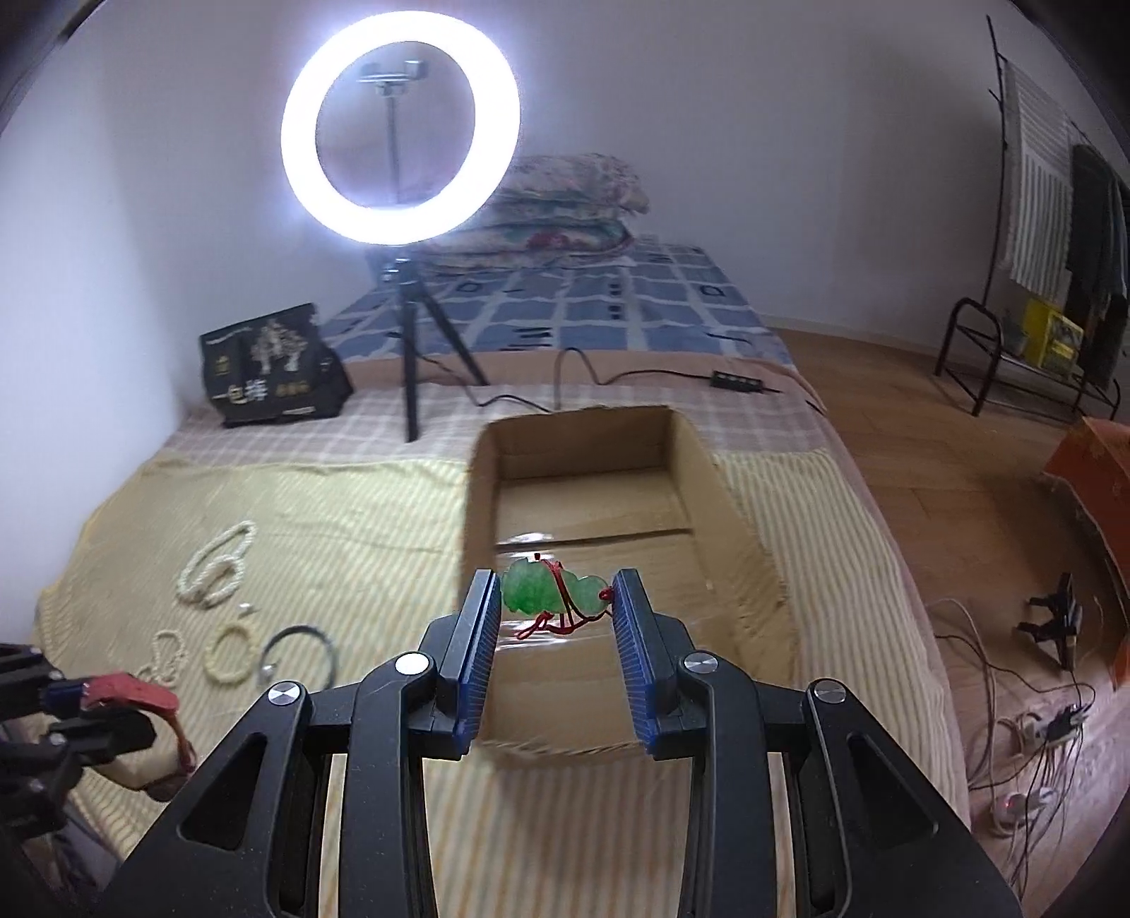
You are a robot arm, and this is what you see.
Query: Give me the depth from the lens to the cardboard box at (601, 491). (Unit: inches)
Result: approx. 14.4 in
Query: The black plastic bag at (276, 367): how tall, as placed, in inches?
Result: approx. 5.1 in
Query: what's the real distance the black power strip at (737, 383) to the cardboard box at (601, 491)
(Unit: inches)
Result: approx. 10.5 in
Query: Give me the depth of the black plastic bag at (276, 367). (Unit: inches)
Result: approx. 19.0 in
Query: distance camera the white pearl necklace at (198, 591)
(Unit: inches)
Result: approx. 11.5 in
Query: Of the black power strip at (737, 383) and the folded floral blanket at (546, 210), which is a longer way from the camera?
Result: the folded floral blanket
